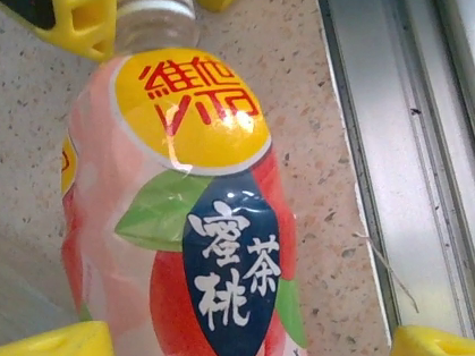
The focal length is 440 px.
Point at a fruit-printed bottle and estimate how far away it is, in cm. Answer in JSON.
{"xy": [179, 248], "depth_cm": 9.5}
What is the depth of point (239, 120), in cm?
10.8
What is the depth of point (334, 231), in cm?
15.4
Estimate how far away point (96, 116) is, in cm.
10.7
